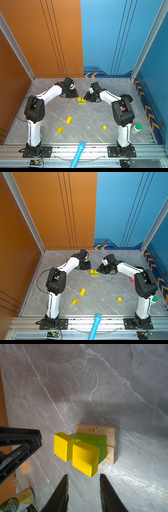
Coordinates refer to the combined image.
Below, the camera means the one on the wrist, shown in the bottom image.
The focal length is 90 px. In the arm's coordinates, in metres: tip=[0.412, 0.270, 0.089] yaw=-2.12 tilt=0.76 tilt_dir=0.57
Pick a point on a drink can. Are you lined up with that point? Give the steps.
Drink can: at (18, 501)
Spot straight below the gripper: (91, 472)
Offset right in the picture: about -0.347 m
Offset up in the picture: about -0.269 m
Picture right, in the arm's axes = (cos(yaw), sin(yaw)) = (cos(-2.12), sin(-2.12)) = (-0.522, -0.853)
Picture up, in the arm's axes = (-sin(yaw), cos(yaw)) = (0.853, -0.522)
Move = offset right * picture right + offset up * picture up = -0.347 * (-0.522, -0.853) + (-0.269) * (0.853, -0.522) = (-0.048, 0.436) m
Goal = tip + move = (0.412, 0.270) + (-0.048, 0.436) = (0.364, 0.706) m
Distance to move = sqrt((-0.048)^2 + 0.436^2) = 0.439 m
Lined up (within 0.02 m)? 0.439 >= 0.02, so no
